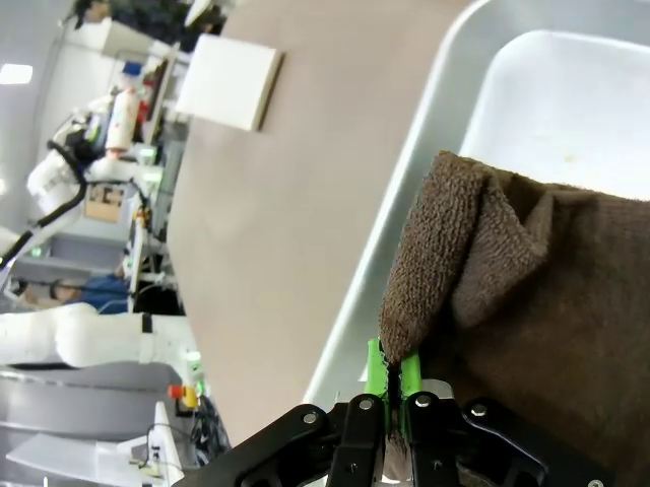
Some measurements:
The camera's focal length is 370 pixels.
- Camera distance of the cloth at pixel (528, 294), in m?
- 0.113 m
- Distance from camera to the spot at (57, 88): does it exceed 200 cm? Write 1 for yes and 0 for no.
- 1
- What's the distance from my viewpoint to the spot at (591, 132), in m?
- 0.121 m
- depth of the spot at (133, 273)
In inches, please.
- 84.1 in
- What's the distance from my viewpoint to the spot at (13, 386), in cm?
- 248.3 cm
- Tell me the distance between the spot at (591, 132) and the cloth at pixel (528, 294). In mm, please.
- 79 mm
